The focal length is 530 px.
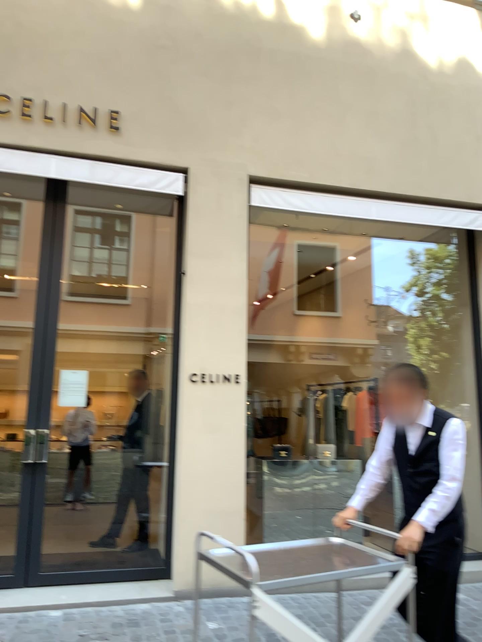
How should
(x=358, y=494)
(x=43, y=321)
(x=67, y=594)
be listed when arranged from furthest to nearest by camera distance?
1. (x=43, y=321)
2. (x=67, y=594)
3. (x=358, y=494)

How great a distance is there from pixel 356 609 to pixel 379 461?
1.60 m

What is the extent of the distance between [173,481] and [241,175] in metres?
2.73

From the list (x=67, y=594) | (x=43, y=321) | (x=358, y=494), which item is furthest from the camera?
(x=43, y=321)

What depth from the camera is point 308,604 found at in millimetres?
3928

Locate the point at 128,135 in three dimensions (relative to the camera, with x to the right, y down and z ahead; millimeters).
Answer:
(-1009, -1629, 4734)

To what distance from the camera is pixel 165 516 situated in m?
4.24

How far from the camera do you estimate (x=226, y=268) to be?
4637 millimetres

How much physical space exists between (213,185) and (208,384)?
176 centimetres

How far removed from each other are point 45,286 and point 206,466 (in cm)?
201

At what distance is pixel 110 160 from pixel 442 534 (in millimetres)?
3672

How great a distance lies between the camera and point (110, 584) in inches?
163

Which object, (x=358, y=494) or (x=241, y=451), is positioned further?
(x=241, y=451)

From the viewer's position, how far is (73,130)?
4.63 meters

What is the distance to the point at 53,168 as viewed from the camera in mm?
4355

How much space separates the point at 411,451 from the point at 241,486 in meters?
1.97

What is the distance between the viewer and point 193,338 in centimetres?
447

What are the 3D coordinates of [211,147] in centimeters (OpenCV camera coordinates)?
(-29, -157, 491)

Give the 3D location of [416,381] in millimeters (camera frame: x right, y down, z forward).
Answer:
(898, 319, 2748)

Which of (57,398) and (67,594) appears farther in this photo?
(57,398)

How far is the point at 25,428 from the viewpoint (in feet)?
13.9

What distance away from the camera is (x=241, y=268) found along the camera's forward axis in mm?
4684

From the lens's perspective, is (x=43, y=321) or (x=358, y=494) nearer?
(x=358, y=494)
